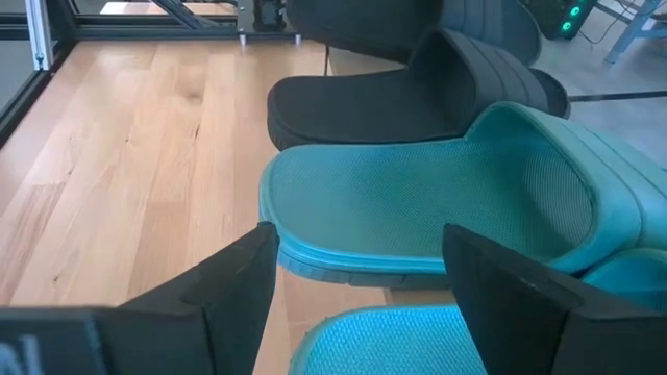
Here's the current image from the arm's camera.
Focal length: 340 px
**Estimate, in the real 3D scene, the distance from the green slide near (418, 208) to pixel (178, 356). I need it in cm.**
It's about 14.5 cm.

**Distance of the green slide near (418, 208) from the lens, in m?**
Roughly 0.178 m from the viewpoint.

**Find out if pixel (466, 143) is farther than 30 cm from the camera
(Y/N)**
N

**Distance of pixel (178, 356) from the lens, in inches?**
Maybe 2.0 in.

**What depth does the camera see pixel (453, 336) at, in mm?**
Looks like 133 mm.

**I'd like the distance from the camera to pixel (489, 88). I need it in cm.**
21.4 cm from the camera.

